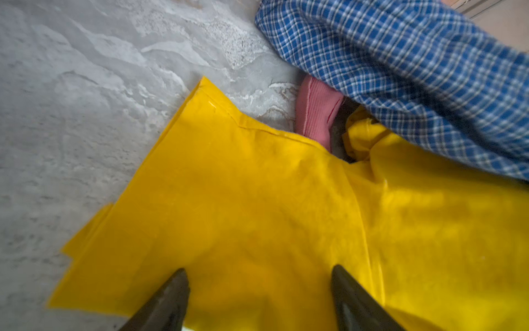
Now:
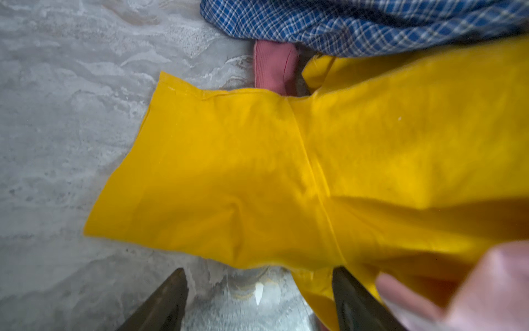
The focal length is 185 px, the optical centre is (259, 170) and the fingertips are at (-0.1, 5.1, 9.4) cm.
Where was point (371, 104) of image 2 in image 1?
[451, 227]
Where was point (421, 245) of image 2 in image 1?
out of view
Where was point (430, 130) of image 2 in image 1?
[518, 287]
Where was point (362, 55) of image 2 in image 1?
[427, 149]
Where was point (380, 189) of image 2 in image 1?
[443, 317]
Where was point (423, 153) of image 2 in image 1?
[505, 307]
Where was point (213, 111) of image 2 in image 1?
[252, 145]
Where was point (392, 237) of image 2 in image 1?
out of view
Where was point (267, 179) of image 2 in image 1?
[311, 261]
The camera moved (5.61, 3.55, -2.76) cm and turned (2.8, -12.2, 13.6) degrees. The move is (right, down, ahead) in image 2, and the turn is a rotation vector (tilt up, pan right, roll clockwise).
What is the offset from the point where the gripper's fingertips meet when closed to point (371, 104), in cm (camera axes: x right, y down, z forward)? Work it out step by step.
Match in image 1: (451, 227)
Lens distortion: small
Without the rotation = (451, 227) rotated by (-2.8, 12.2, -13.6) degrees = (576, 189)
Shift in x = 576 - 371 = 205 px
Pixels from centre = 576 - 259 = 317 px
Depth = (focal length * move right - pixels from centre * move ahead) / shift = (185 * 5.61 - 317 * (-2.76)) / 205 = (1037.85 - (-874.92)) / 205 = 1912.77 / 205 = 9.3 cm
Right of the camera: about 5.7 cm
Down from the camera: about -3.1 cm
Offset = (right, down, depth) - fingertips = (5.7, -3.1, 9.3) - (-0.1, 5.1, 9.4) = (5.8, -8.2, -0.1) cm
If I closed now, would that point be between the fingertips? no
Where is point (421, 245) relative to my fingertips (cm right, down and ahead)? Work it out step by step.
Match in image 1: out of view, so can't triangulate
Depth by eye: about 7.6 cm
Right of the camera: about 6.7 cm
Down from the camera: about 2.9 cm
Offset = (right, down, depth) - fingertips = (6.7, 2.9, 7.6) - (-0.1, 5.1, 9.4) = (6.8, -2.2, -1.8) cm
If I closed now, would that point be between the fingertips? no
